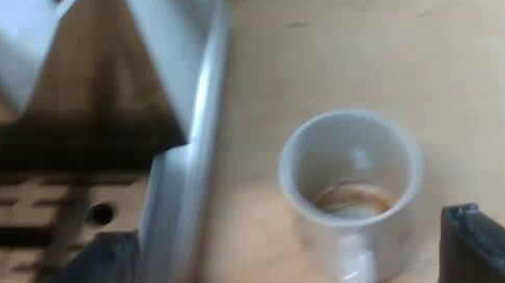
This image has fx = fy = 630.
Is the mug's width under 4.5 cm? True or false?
False
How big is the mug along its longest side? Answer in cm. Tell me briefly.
A ruler laid along the mug would read about 11.6 cm.
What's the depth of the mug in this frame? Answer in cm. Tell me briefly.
The mug is at a depth of 42.8 cm.
